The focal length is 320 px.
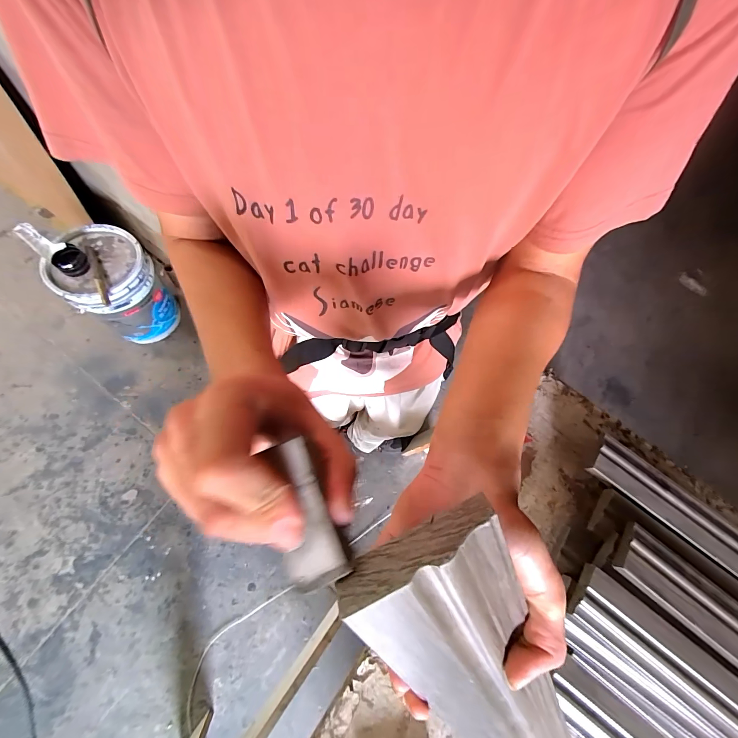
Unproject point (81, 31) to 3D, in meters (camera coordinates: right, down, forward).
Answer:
(-0.163, -0.191, 0.182)

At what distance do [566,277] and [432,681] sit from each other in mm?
550

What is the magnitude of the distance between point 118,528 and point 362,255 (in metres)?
1.474

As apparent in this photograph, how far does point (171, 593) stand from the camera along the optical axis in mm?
1155

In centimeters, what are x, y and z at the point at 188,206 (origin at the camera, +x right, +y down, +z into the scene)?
(-15.2, -13.7, 27.0)

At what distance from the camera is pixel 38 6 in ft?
0.587

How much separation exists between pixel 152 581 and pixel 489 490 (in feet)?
4.834

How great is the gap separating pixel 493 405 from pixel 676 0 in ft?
0.684

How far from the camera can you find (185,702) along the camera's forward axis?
3.457ft

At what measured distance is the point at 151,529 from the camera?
121.7 centimetres

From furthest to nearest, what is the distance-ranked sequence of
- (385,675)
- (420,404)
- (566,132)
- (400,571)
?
(420,404) > (385,675) > (566,132) > (400,571)

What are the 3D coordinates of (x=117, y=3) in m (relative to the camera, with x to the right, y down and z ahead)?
(-0.125, -0.182, 0.160)

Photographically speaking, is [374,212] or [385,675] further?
[385,675]

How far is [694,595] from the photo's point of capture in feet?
1.519

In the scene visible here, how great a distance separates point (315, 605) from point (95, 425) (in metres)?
1.117

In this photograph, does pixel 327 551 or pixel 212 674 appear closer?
pixel 327 551

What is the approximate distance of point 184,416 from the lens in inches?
5.85

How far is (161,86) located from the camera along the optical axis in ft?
0.604

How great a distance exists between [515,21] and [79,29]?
23.5cm

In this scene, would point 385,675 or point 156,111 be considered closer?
point 156,111

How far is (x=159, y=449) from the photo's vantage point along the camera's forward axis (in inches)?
6.15

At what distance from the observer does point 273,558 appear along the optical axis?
1.255 meters

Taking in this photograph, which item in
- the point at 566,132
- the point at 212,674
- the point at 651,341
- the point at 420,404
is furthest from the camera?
the point at 651,341
